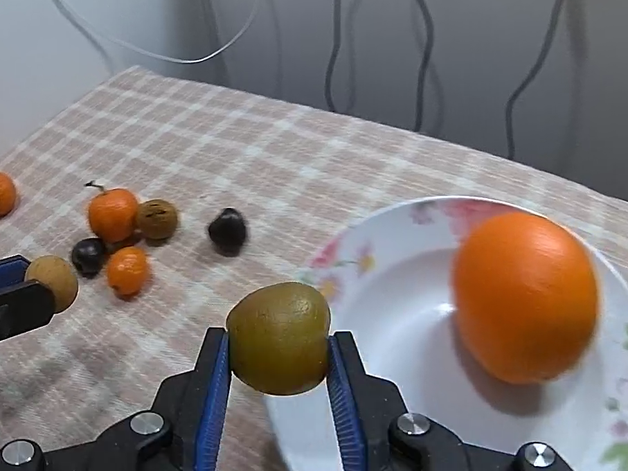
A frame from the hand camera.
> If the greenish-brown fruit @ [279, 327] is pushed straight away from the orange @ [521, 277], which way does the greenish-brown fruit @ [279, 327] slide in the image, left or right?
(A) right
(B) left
(B) left
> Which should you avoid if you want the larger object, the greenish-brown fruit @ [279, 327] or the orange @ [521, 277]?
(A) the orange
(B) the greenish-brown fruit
(B) the greenish-brown fruit
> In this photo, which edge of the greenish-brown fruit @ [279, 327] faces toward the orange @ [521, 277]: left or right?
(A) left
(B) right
(B) right
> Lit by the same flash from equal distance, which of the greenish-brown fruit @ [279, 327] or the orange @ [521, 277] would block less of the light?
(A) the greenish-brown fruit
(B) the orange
(A) the greenish-brown fruit
